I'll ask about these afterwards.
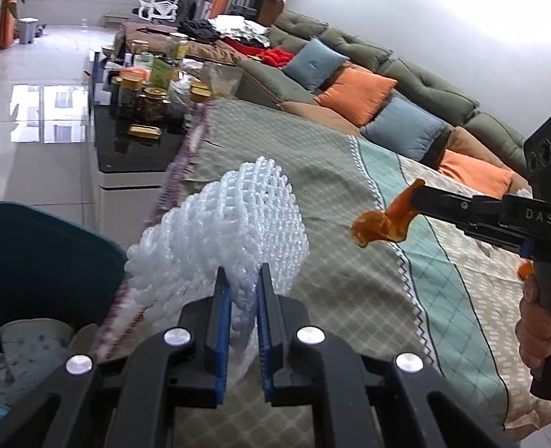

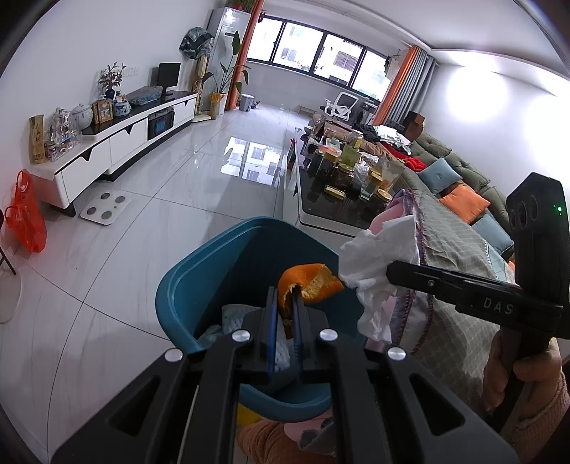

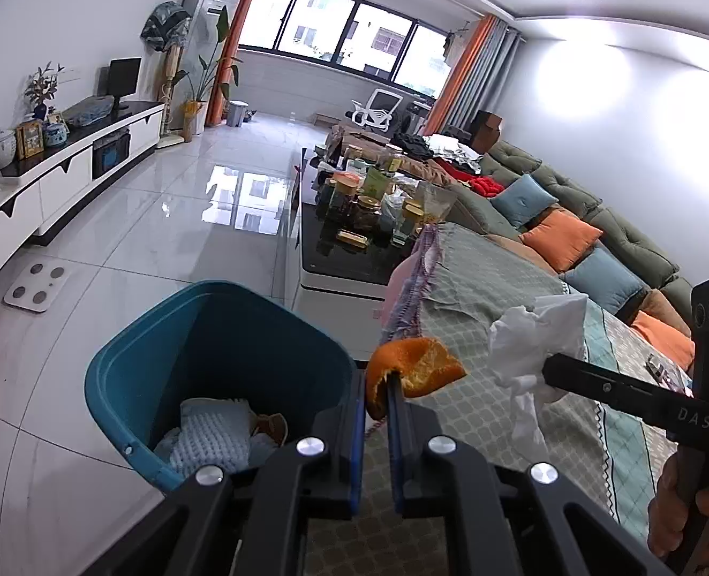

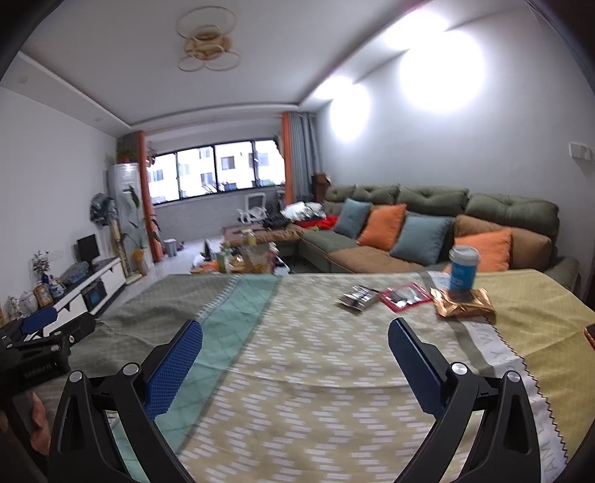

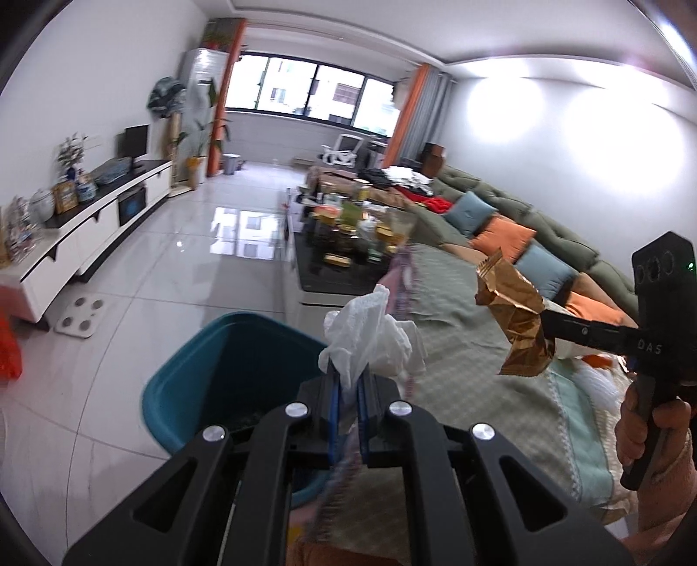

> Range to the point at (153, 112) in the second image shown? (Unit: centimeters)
130.0cm.
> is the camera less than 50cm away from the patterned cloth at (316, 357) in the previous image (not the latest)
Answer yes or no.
Yes
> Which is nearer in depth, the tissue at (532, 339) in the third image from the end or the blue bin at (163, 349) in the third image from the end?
The nearer one is the tissue.
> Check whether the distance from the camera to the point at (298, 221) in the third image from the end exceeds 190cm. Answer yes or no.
No
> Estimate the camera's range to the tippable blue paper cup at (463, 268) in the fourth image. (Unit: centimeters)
Looks like 29.6cm.
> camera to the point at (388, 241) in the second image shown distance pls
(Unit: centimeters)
I'd estimate 14.6cm.
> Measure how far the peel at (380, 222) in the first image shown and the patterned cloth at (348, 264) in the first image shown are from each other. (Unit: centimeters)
Around 4.5cm, point to point.
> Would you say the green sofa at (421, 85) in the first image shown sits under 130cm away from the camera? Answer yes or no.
No
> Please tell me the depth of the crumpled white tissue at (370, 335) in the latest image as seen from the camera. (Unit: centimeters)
About 11.4cm from the camera.
